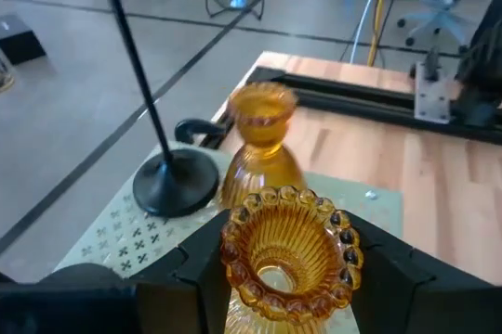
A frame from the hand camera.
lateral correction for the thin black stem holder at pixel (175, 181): left
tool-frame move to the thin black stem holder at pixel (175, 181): left 7.2 cm; down 2.9 cm; forward 11.1 cm
